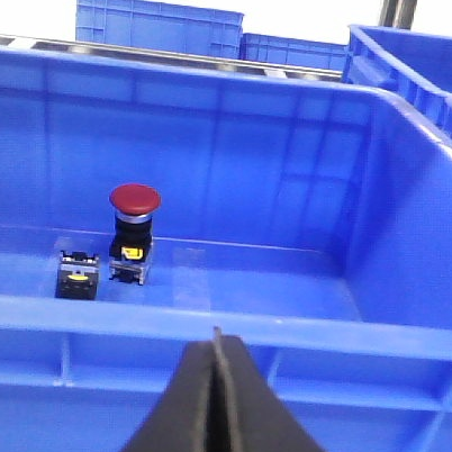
- Compared to 1 in, is the red-capped button wider? Answer yes or no.
- yes
- closer to camera: the blue crate located at <108, 19> or the red-capped button?
- the red-capped button
